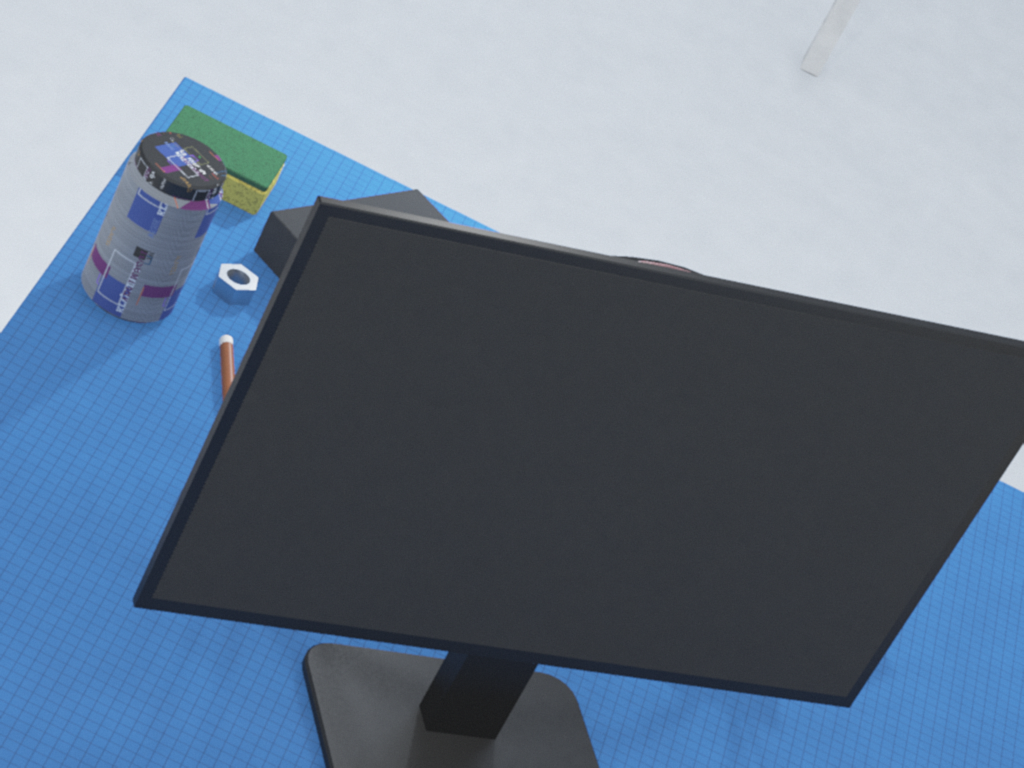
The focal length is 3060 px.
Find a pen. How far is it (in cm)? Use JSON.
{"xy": [226, 363], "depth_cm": 241.5}
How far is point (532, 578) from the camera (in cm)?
208.1
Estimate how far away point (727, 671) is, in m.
2.189
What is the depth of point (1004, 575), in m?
2.654
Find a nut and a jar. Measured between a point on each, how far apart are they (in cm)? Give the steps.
Nut: pixel (235, 284), depth ≈ 249.1 cm
Jar: pixel (154, 227), depth ≈ 236.2 cm
Difference across the image ≈ 6.5 cm
Depth difference = 249.1 - 236.2 = 12.9 cm
Straight-line distance = √(difference across the image² + depth difference²) = √(6.5² + 12.9²) = 14.4 cm
